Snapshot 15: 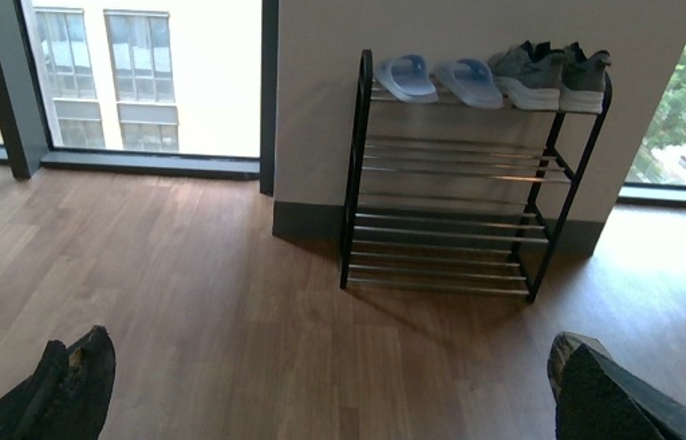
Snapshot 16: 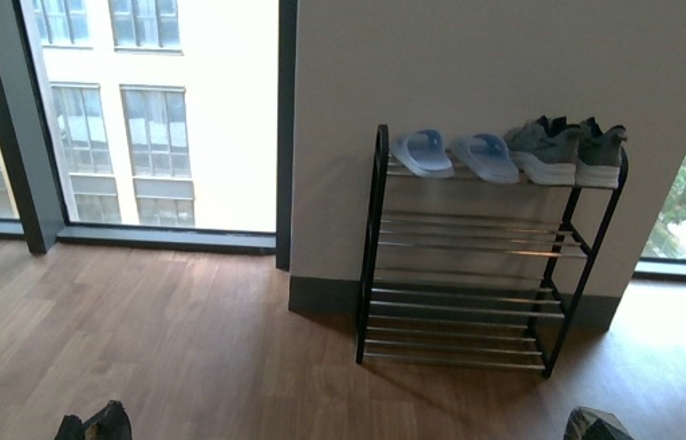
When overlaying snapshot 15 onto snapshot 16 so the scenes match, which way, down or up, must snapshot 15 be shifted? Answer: Down.
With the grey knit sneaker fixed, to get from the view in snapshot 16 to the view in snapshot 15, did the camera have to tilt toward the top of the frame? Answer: No.
